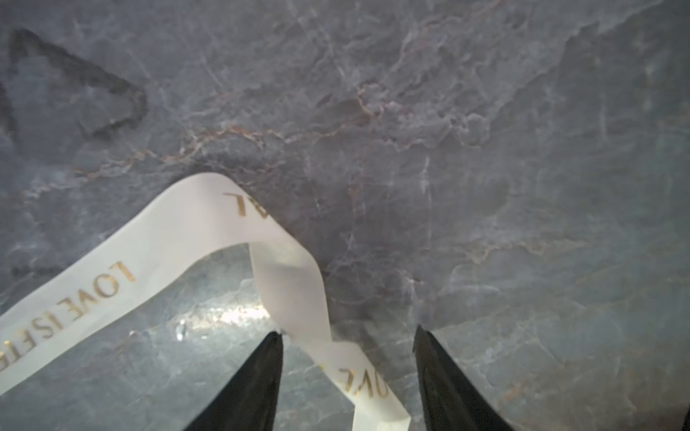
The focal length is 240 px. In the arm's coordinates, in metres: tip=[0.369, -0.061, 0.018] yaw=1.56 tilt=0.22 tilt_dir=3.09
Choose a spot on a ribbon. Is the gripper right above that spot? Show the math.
Ribbon: at (202, 217)
Where the gripper would land: (345, 330)
Error right in the picture ≈ -0.051 m
Error up in the picture ≈ 0.047 m
Picture right, in the arm's axes = (cos(yaw), sin(yaw)) = (cos(1.56), sin(1.56)) = (0.011, 1.000)
Picture up, in the arm's axes = (-sin(yaw), cos(yaw)) = (-1.000, 0.011)
Move = error right × picture right + error up × picture up = -0.051 × (0.011, 1.000) + 0.047 × (-1.000, 0.011) = (-0.048, -0.050) m
Goal = tip + move = (0.369, -0.061) + (-0.048, -0.050) = (0.321, -0.111) m
Length of the move = √((-0.048)² + (-0.050)²) = 0.069 m
Lined up (within 0.02 m)? 0.069 ≥ 0.02, so no
